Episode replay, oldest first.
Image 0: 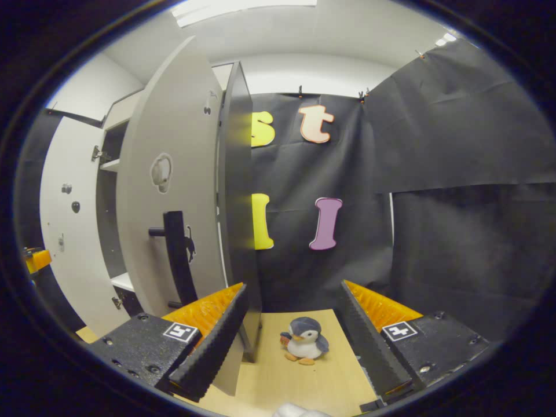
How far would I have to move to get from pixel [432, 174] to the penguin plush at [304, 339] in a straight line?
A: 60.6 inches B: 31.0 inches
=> B
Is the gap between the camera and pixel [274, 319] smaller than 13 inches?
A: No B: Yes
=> A
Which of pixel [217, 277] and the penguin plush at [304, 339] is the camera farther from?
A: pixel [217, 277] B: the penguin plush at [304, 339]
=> B
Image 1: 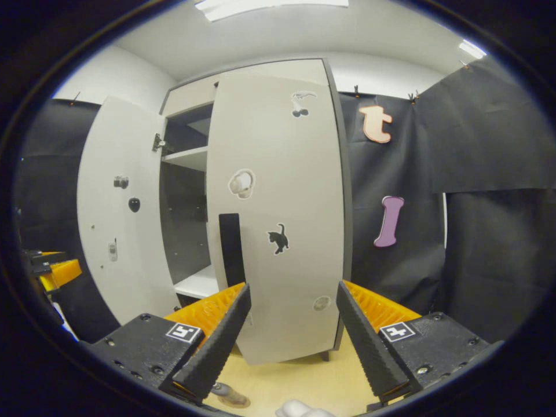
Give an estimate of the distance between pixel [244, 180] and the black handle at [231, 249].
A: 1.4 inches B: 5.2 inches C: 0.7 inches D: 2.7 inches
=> B
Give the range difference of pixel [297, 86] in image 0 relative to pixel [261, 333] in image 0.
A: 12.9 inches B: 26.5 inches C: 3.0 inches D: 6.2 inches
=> A
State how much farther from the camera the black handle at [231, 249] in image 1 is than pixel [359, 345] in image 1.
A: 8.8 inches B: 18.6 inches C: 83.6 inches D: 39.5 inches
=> A
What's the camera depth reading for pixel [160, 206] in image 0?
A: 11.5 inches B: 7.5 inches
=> B
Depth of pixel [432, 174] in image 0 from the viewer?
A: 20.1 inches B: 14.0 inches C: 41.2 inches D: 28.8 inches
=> A
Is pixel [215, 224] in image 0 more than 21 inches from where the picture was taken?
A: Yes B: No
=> B
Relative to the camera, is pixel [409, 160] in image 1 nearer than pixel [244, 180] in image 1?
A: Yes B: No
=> B
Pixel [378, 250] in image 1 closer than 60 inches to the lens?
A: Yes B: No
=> A
